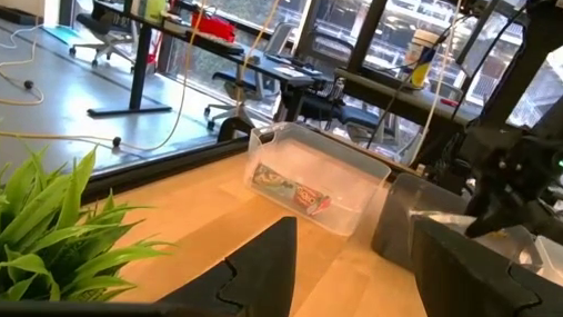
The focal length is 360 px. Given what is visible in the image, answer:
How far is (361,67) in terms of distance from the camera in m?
1.17

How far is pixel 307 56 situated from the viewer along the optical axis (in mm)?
3557

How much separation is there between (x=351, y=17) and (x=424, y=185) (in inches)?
123.32

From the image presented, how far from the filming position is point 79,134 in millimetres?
2379

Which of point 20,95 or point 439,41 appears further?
point 20,95

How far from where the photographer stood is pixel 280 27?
10.271 ft

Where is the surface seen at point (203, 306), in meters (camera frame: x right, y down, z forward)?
(-0.012, 0.024, 0.058)

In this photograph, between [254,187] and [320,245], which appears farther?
[254,187]

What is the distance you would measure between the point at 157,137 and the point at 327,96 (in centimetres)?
128.0

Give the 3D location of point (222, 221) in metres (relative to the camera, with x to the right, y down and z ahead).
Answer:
(-0.068, 0.074, 0.426)

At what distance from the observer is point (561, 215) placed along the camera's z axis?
0.33m

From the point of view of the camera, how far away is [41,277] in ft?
0.59

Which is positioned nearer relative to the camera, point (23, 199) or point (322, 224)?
point (23, 199)

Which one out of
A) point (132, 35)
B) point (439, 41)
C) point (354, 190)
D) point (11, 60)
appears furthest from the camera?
point (132, 35)

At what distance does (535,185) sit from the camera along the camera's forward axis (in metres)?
0.36

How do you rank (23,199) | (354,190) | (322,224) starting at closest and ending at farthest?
(23,199)
(322,224)
(354,190)

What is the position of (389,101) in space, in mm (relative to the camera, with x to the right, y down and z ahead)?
(322, -168, 1050)

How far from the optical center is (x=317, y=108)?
8.454 feet

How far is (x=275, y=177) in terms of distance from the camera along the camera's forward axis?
0.52 meters

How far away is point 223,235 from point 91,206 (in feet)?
0.44

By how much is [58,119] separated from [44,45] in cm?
191.2

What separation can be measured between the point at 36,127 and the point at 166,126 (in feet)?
2.88

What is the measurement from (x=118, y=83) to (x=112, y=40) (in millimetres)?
569
